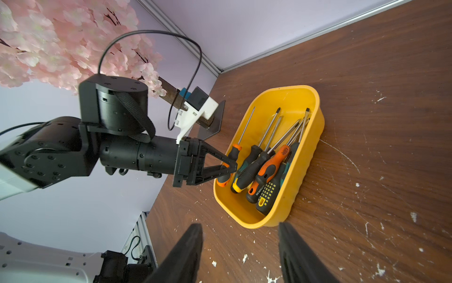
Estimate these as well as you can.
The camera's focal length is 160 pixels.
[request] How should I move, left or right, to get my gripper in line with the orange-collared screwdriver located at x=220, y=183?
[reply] Left
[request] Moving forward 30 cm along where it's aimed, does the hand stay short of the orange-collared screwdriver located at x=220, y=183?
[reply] No
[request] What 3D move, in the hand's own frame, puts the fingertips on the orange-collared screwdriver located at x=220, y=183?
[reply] Left 2.9 cm; down 13.4 cm; forward 20.1 cm
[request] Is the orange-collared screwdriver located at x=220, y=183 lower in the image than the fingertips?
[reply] No
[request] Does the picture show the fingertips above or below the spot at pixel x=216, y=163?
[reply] Below
